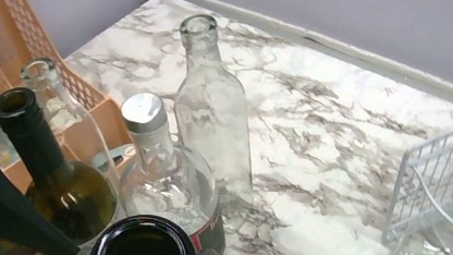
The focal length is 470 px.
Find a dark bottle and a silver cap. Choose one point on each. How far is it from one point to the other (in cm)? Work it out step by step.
Dark bottle: at (70, 192), depth ≈ 34.8 cm
Silver cap: at (143, 107), depth ≈ 35.9 cm
Difference across the image ≈ 8.4 cm
Depth difference = 35.9 − 34.8 = 1.1 cm
Straight-line distance = √(difference across the image² + depth difference²) = √(8.4² + 1.1²) = 8.5 cm
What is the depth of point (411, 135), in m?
0.590
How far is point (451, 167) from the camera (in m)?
0.552
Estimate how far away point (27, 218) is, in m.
0.252
